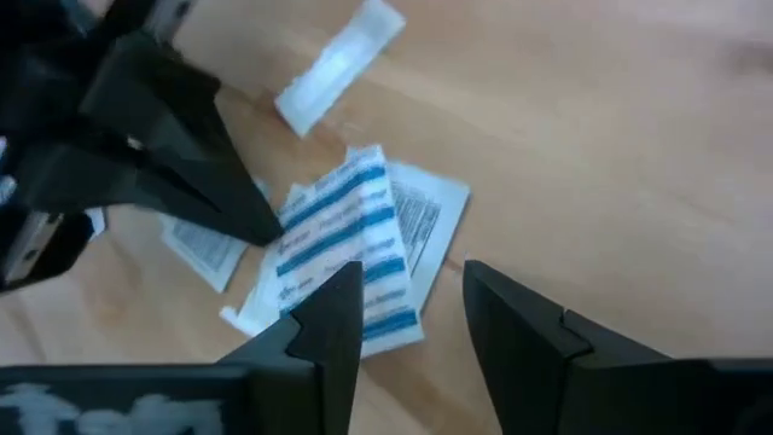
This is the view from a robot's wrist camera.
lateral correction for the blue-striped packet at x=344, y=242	Left.
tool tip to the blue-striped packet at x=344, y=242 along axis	3cm.
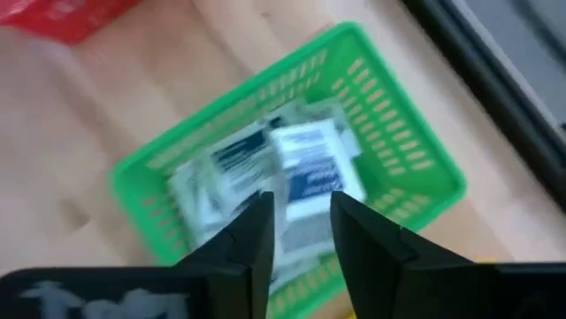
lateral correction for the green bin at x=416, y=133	Right.
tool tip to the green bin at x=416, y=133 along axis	6cm.
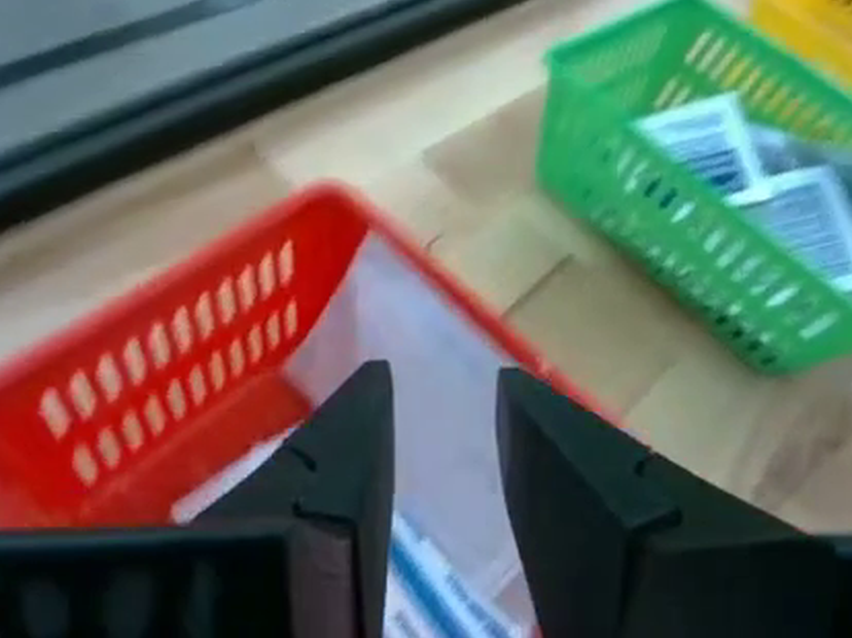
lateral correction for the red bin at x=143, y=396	Left.
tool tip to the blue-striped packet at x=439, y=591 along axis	4cm.
